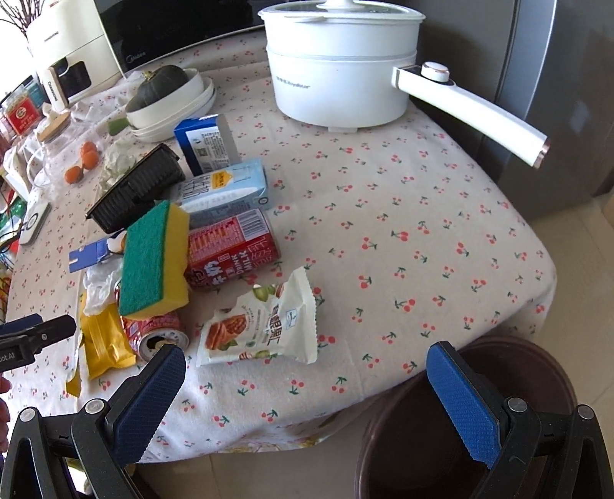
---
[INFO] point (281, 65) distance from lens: 12.2 inches
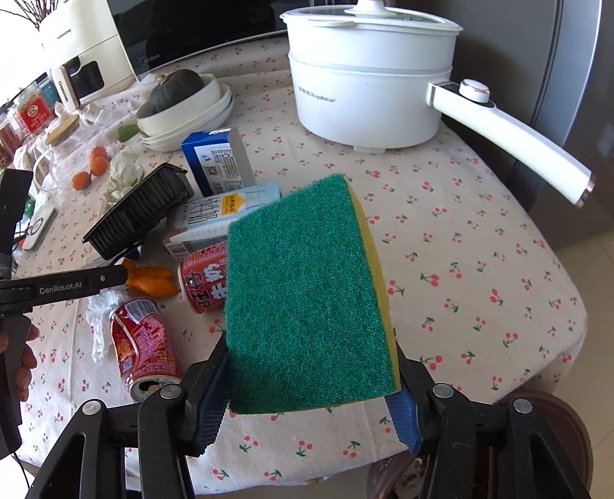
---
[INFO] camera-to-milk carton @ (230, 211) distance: 9.6 inches
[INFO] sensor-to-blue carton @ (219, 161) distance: 9.6 inches
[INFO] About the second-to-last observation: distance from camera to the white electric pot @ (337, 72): 11.2 inches
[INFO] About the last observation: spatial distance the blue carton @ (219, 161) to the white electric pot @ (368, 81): 7.0 inches
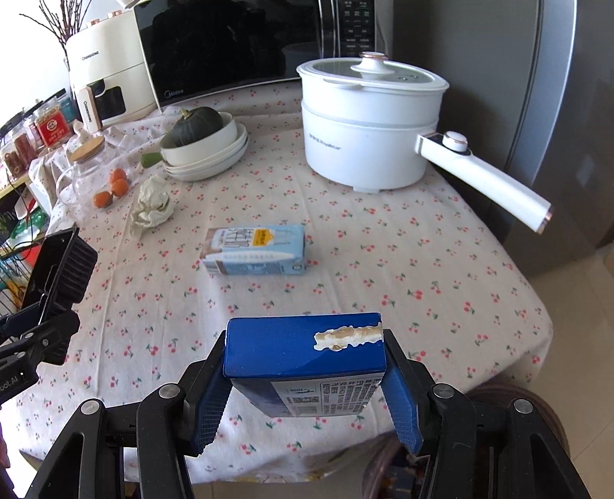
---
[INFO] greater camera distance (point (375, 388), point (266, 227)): point (266, 227)
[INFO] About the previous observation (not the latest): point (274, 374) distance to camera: 3.3 inches
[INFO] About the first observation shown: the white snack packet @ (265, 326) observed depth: 8.7 inches
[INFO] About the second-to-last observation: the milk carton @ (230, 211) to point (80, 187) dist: 14.9 inches
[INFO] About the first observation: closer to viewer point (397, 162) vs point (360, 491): point (360, 491)
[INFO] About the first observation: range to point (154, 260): 7.1 inches
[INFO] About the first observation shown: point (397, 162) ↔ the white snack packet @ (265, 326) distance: 10.0 inches
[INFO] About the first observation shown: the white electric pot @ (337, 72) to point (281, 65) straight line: 3.3 inches
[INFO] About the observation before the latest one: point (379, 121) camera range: 11.5 inches
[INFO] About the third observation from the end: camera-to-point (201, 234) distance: 8.5 inches
